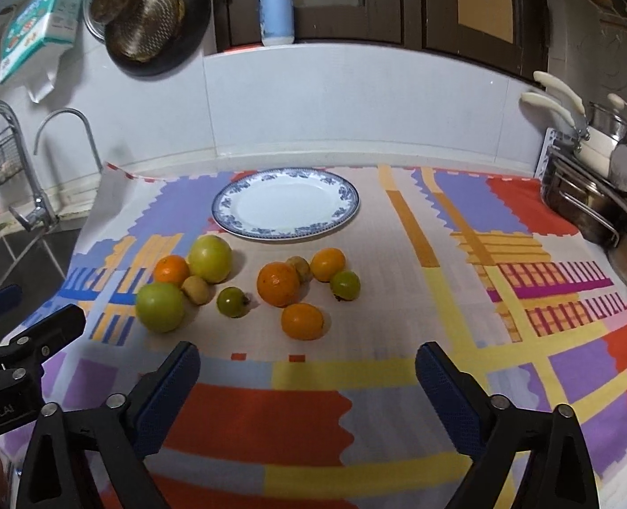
From where the camera sits, does the spot at x=128, y=207 lie nearer than the spot at x=406, y=324?
=> no
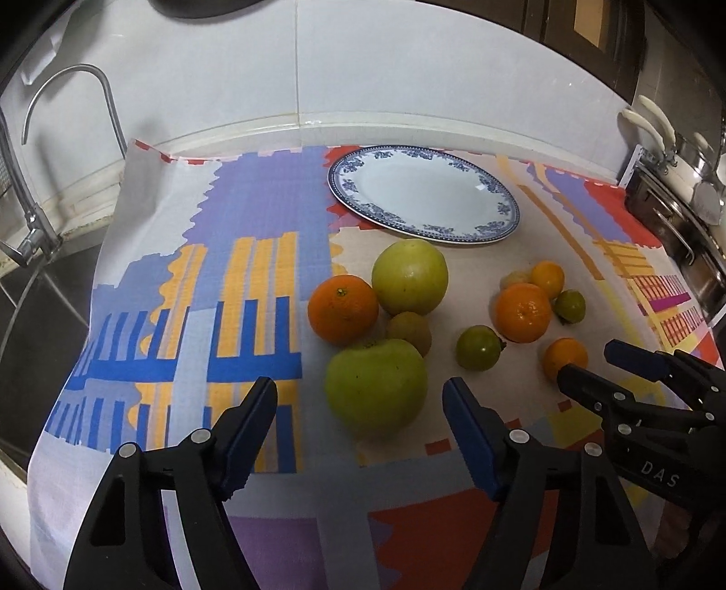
From where the camera sits, does the spot at x=185, y=189 lie nearer than the spot at x=595, y=341?
=> no
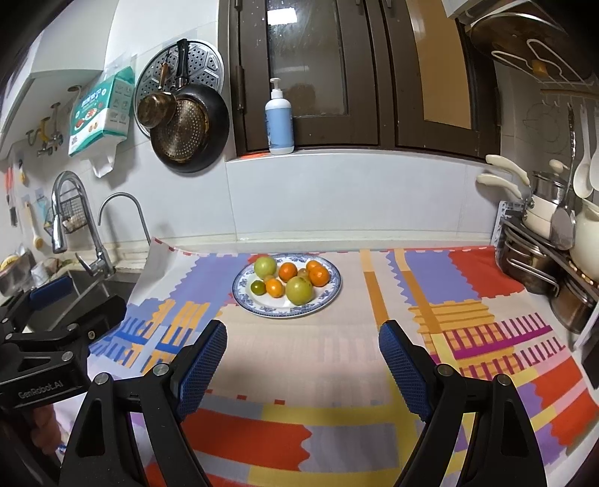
From where the camera sits, does the spot at x=464, y=374 lie nearer than the spot at x=292, y=443?
=> no
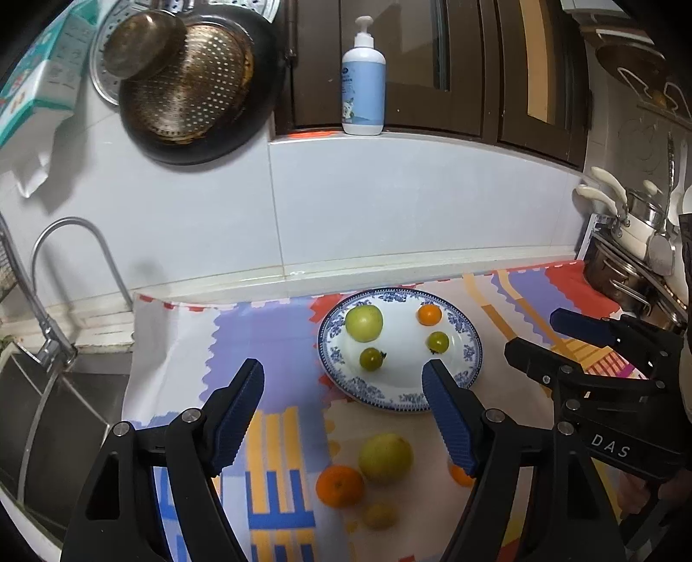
From where the camera sits, does the spot at x=448, y=143 lie nearer than the spot at x=456, y=489?
=> no
